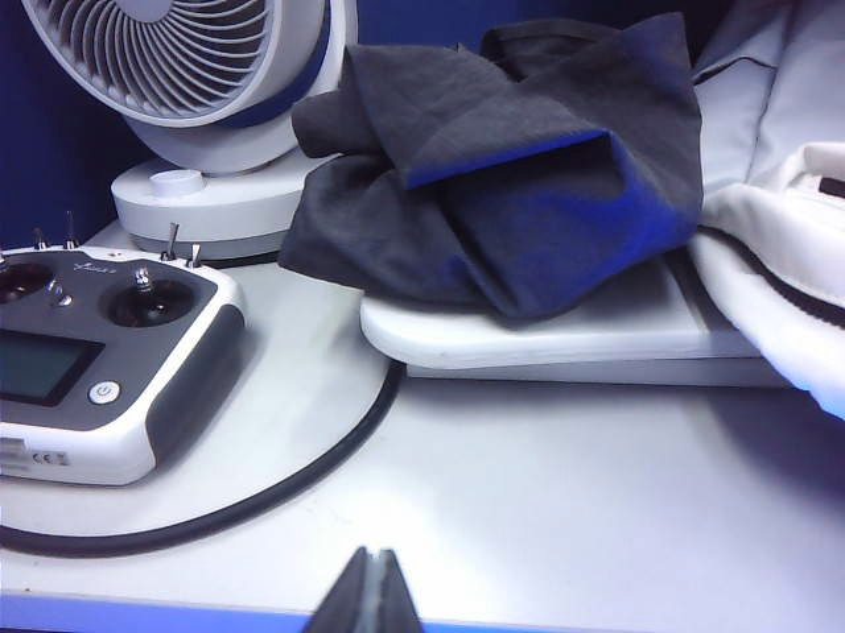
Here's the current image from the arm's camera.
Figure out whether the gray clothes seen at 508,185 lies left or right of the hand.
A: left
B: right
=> B: right
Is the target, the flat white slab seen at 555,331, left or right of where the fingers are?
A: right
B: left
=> A: right
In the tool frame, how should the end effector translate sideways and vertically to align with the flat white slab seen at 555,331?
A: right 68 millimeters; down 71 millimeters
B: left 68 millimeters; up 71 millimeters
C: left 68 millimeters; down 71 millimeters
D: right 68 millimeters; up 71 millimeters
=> A: right 68 millimeters; down 71 millimeters
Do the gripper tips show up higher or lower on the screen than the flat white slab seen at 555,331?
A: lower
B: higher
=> A: lower
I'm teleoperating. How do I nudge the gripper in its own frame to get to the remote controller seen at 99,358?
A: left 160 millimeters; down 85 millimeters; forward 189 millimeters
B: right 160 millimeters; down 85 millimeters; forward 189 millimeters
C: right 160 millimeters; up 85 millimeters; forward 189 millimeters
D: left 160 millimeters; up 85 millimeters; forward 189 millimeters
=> A: left 160 millimeters; down 85 millimeters; forward 189 millimeters
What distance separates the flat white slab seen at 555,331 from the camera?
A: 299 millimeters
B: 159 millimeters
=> A: 299 millimeters
